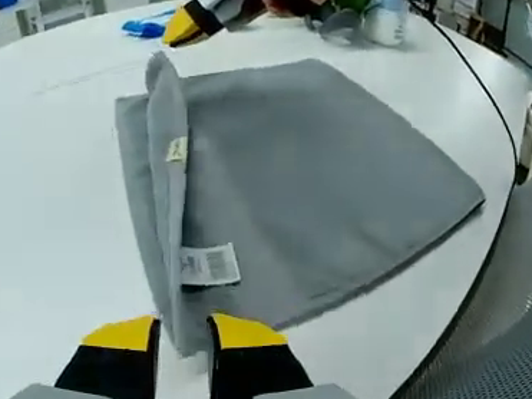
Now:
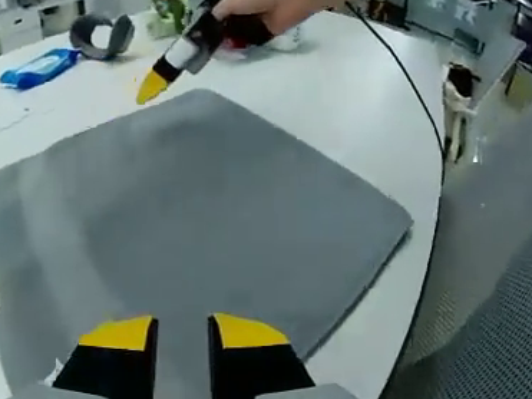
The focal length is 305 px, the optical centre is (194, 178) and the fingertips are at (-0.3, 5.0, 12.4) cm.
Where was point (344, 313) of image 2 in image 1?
[400, 265]
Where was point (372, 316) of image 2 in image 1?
[430, 275]
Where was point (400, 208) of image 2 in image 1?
[475, 184]
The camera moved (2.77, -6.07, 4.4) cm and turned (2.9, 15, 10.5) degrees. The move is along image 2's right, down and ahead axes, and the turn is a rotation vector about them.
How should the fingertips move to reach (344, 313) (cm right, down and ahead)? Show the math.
In image 1: (400, 265)
Lens distortion: too large to triangulate
Estimated depth ~ 19.3 cm
Right of the camera ~ 11.3 cm
Down from the camera ~ 10.2 cm
From the fingertips = (right, down, depth) - fingertips = (11.3, 10.2, 19.3) - (-0.3, 5.0, 12.4) = (11.6, 5.2, 6.9) cm
Between the fingers? no
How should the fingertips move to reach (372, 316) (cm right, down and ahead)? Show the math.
In image 1: (430, 275)
Lens distortion: too large to triangulate
Estimated depth ~ 18.8 cm
Right of the camera ~ 13.7 cm
Down from the camera ~ 10.6 cm
From the fingertips = (right, down, depth) - fingertips = (13.7, 10.6, 18.8) - (-0.3, 5.0, 12.4) = (14.0, 5.6, 6.4) cm
Between the fingers? no
